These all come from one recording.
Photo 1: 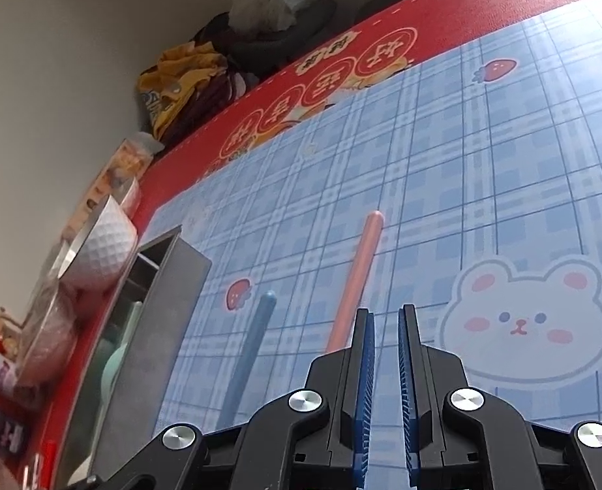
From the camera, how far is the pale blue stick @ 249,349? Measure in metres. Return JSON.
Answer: {"value_m": 0.227}
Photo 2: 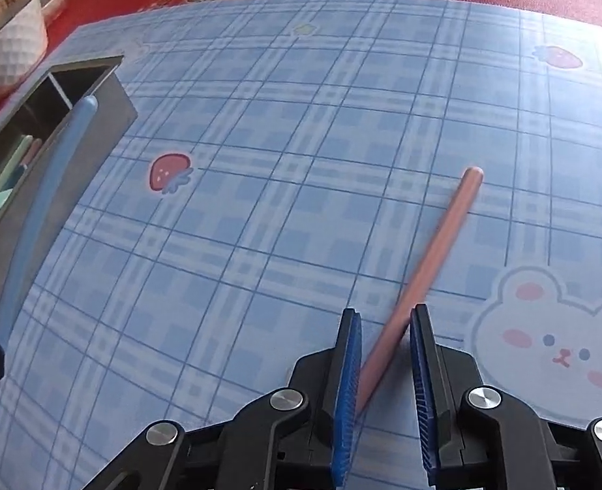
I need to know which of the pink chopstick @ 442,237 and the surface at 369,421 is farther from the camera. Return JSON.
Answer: {"value": "pink chopstick @ 442,237"}
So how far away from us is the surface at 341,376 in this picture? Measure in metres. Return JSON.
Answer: {"value_m": 0.088}
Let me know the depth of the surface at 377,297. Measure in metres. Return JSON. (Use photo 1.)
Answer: {"value_m": 0.182}
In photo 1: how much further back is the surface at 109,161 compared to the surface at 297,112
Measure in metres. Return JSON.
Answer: {"value_m": 0.415}
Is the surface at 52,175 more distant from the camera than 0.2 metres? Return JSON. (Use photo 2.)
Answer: {"value": false}
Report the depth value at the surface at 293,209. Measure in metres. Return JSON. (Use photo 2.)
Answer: {"value_m": 0.163}
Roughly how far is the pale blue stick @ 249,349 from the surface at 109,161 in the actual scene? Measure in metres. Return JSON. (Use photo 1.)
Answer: {"value_m": 0.752}
